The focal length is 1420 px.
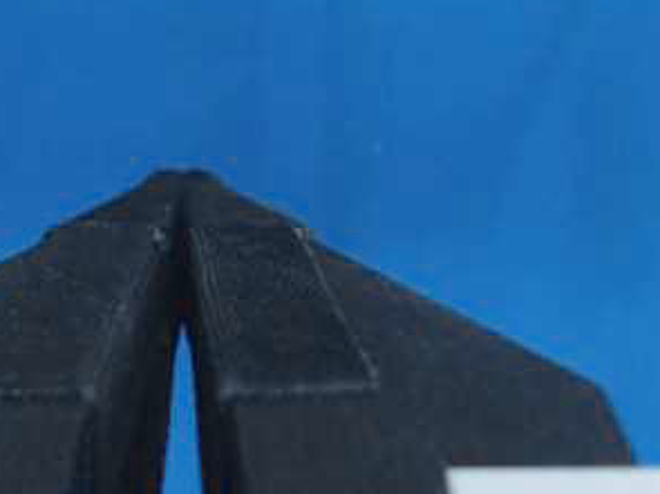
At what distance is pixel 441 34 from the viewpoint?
308 mm

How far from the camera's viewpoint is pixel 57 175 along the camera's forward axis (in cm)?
29.9

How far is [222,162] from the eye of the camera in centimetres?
30.2

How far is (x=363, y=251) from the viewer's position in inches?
11.87

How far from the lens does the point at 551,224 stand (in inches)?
12.07

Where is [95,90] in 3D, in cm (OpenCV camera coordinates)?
(-5.0, -3.3, 30.1)

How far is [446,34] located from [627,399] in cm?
8.5

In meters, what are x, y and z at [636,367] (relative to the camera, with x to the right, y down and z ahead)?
(0.063, 0.025, 0.305)

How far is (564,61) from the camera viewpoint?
310 millimetres

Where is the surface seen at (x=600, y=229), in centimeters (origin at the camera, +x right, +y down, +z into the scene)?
(5.7, -0.4, 30.7)

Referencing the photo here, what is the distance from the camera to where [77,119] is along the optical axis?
300 mm

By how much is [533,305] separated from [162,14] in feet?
0.33

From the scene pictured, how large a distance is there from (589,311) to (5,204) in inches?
4.91

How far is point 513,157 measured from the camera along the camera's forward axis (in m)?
0.31

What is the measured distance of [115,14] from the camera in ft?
0.99

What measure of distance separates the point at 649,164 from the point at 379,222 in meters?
0.06
